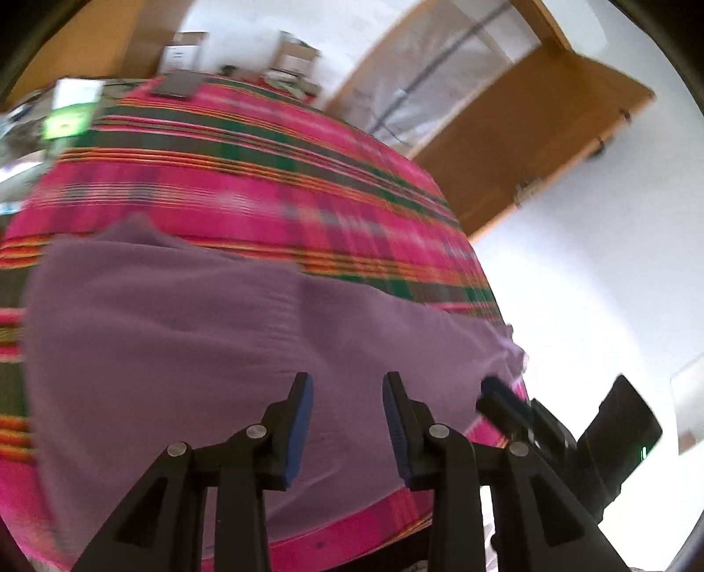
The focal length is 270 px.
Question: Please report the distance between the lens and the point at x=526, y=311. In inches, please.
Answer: 46.9 inches

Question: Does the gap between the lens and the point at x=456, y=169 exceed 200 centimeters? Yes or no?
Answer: No

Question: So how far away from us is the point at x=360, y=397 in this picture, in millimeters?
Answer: 205 millimeters

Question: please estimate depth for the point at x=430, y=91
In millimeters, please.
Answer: 1319 millimeters

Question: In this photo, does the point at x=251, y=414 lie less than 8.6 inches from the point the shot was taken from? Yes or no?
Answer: Yes

